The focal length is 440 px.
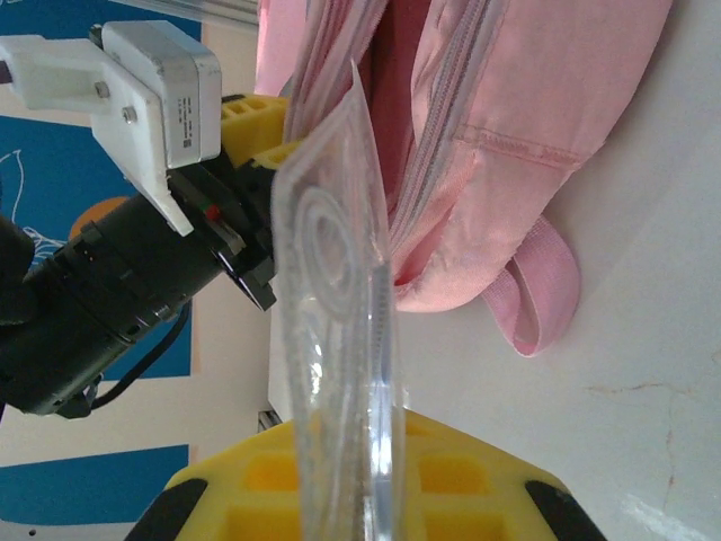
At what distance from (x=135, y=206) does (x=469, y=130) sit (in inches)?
6.00

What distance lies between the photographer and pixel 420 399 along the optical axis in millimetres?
326

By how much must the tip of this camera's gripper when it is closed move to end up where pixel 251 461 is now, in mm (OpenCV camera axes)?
(-18, -4, -25)

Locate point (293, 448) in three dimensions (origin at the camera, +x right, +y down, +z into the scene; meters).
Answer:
(-0.011, 0.029, 0.072)

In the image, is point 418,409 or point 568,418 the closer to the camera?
point 568,418

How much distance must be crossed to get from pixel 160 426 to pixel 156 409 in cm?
3.2

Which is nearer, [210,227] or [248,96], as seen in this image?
[210,227]

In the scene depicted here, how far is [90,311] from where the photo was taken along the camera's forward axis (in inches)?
7.60

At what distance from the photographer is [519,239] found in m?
0.200

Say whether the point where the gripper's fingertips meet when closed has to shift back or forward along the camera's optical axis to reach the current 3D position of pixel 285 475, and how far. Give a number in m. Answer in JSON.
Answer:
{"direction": "back", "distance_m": 0.022}

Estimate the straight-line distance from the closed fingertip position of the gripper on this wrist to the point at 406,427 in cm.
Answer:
1.7

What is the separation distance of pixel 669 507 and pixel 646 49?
6.84 inches

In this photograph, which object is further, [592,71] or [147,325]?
[147,325]

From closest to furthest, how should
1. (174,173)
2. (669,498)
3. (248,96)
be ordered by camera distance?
(669,498)
(174,173)
(248,96)

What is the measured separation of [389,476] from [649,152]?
0.175 meters

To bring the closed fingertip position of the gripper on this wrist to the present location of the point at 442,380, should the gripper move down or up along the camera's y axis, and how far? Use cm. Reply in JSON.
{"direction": "down", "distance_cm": 4.1}

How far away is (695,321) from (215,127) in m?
0.194

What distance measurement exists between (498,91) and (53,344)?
210 mm

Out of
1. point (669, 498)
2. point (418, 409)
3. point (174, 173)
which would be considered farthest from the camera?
point (418, 409)

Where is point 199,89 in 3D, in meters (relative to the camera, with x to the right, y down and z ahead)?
(-0.057, -0.065, 0.158)

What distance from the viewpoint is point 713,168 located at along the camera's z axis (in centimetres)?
15.4

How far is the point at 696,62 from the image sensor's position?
160 mm

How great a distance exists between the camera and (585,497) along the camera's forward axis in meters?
0.197

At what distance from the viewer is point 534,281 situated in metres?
0.214

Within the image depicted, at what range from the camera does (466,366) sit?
0.277 metres

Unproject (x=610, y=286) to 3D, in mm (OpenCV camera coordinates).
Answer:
(108, 7, 189)

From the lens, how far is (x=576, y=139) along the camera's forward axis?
177mm
